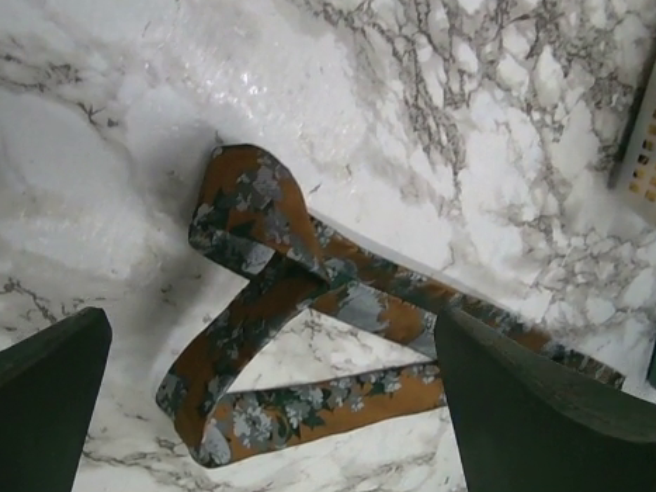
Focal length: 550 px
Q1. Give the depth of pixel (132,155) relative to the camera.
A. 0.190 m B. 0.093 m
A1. A.

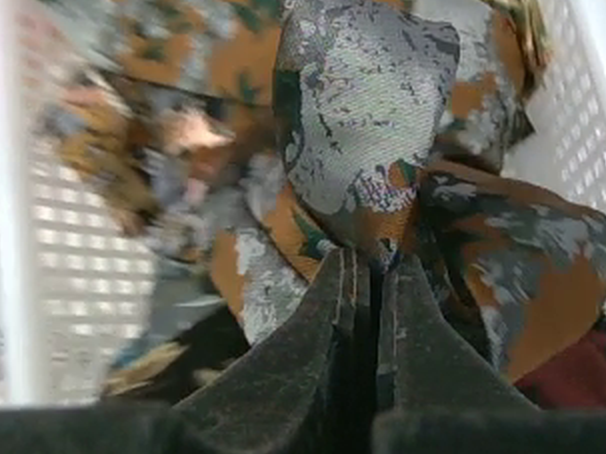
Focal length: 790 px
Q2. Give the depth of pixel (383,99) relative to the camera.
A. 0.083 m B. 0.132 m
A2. B.

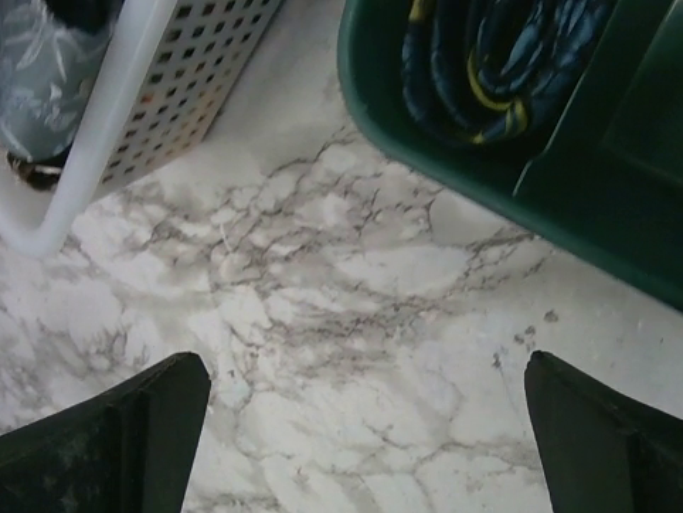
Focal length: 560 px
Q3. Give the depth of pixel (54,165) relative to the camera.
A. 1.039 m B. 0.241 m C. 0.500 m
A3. B.

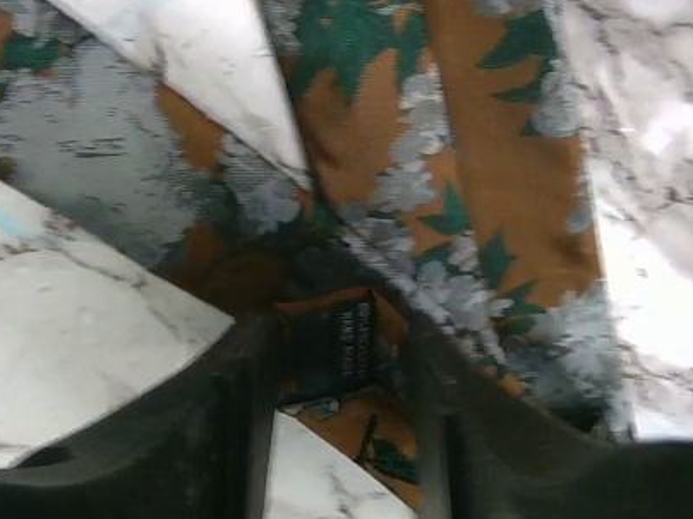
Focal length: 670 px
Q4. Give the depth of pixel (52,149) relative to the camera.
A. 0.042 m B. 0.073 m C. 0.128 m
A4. C.

